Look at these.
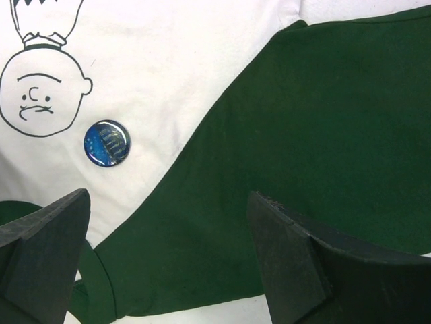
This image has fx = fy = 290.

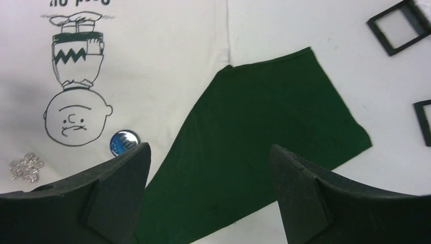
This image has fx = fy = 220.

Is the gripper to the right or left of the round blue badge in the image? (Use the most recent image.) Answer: right
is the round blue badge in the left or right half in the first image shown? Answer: left
